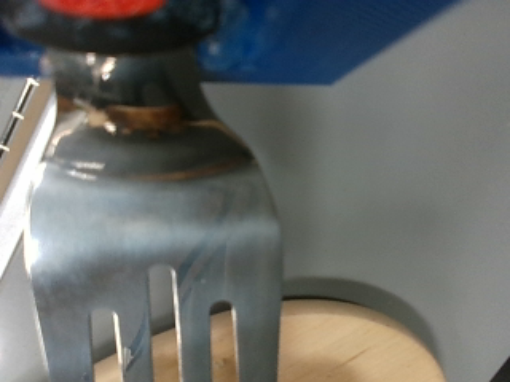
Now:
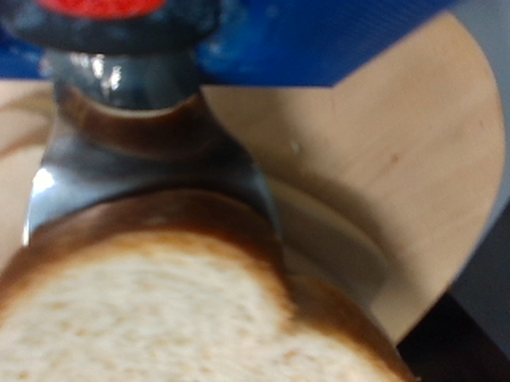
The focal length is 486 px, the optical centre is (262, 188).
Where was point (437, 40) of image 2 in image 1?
[403, 362]
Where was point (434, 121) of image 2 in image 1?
out of view
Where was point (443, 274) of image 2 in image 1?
out of view
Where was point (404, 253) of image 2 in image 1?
out of view
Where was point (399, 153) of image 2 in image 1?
out of view
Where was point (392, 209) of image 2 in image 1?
out of view
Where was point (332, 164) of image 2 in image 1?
out of view
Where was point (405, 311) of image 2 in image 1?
out of view
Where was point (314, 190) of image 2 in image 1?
out of view
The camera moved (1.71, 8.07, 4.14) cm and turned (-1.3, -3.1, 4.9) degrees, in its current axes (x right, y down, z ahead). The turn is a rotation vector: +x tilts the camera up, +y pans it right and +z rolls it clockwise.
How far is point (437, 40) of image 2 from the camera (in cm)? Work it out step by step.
Same point in image 1: (403, 362)
Lens distortion: small
With the camera's turn undone = (403, 362) rotated by (1.3, 3.1, -4.9) degrees = (445, 339)
Shift in y = 339 − 40 = 299 px
Pixels from centre = 339 − 188 = 151 px
Depth = (focal length × move down − pixels from centre × move ahead) / shift = (486 × 8.07 − 151 × 4.14) / 299 = (3922.02 − 625.14) / 299 = 3296.88 / 299 = 11.0 cm
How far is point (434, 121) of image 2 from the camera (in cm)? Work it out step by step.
Same point in image 1: out of view, so can't triangulate
Depth ≈ 11.9 cm
